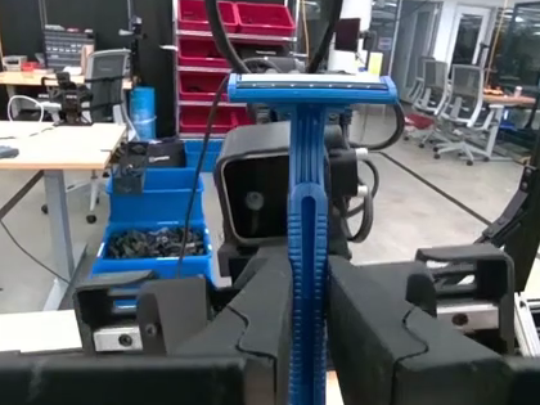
Prompt: What distance is the thin blue T-shaped plastic razor near (306, 215) from the camera at in centimeters? Just the number.
Response: 10

Prompt: I'd like to know the distance between the thin blue T-shaped plastic razor near (306, 215) and the surface at (18, 202). I need it in centimeters. Just the number.
Response: 338

Prompt: the depth at the surface at (18, 202) in centimeters? Just the number.
Response: 296

Prompt: Say whether the surface at (283, 95) sits closer to the lens than the surface at (192, 54) does. True or false?
Response: True.

Prompt: Given the surface at (436, 253) and the surface at (61, 283), return the one farther from the camera.
Response: surface at (61, 283)

Prompt: Tell me the distance from the camera to the surface at (467, 189). I need it in centimeters. Just the number.
Response: 392

